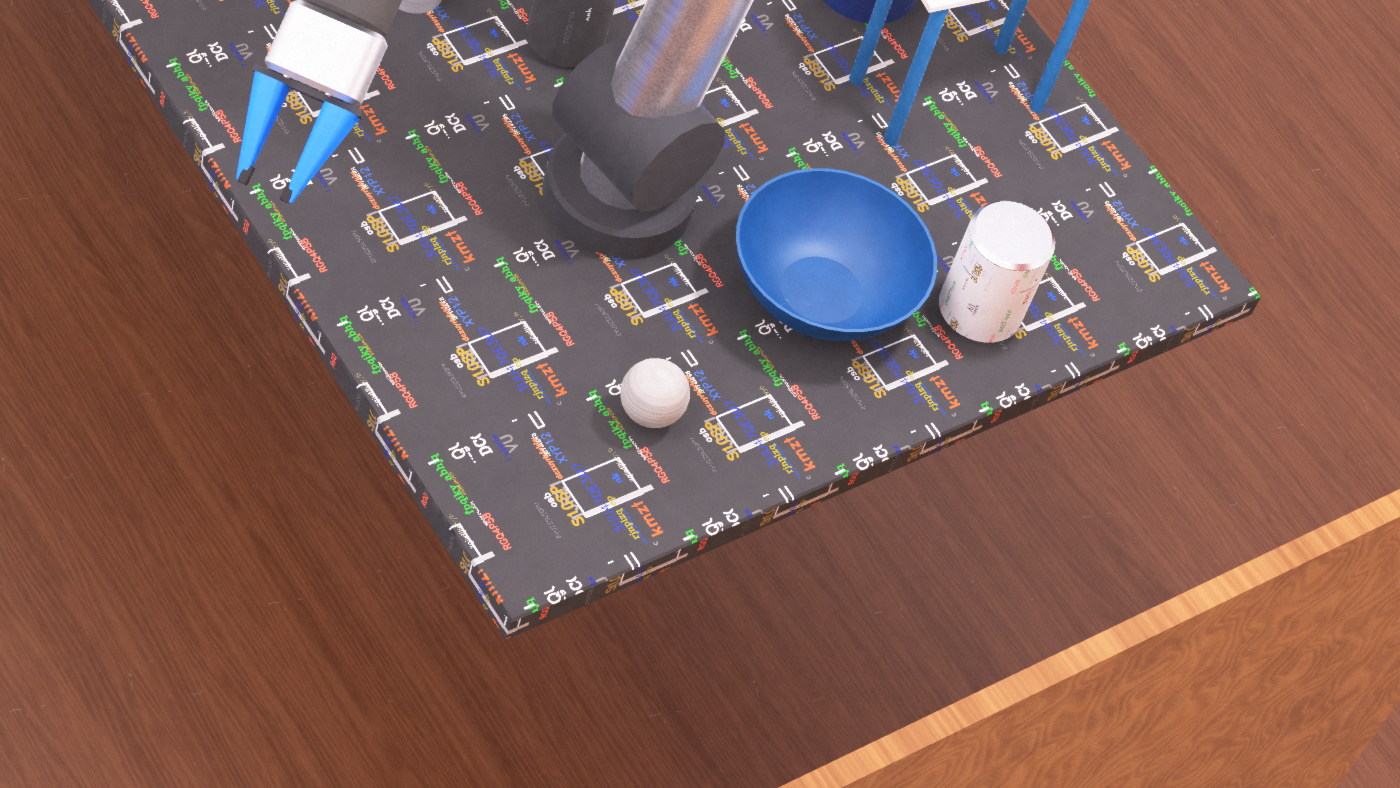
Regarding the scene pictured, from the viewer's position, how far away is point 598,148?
2765mm

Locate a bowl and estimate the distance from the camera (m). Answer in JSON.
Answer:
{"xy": [835, 254], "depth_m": 2.881}

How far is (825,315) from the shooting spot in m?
2.84

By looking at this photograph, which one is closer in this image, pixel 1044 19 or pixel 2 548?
pixel 2 548

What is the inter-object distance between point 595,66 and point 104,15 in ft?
1.49

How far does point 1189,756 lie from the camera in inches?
108.83

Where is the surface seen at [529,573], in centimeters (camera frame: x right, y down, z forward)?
(-13.4, 14.1, 263.6)

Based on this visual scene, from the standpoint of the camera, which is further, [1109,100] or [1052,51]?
[1109,100]

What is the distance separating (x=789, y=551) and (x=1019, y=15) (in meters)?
0.70

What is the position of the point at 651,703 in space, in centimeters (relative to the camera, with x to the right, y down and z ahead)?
(-4.8, 30.7, 332.7)

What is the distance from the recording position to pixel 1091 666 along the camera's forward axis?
7.954 ft

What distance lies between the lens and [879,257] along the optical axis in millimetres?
2875

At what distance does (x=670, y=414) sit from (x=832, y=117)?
15.85 inches

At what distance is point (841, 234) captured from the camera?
2884mm

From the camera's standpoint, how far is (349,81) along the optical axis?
8.038ft

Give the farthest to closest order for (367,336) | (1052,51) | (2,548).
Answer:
(2,548)
(1052,51)
(367,336)

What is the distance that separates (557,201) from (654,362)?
0.19 meters

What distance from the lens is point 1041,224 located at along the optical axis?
2.81m
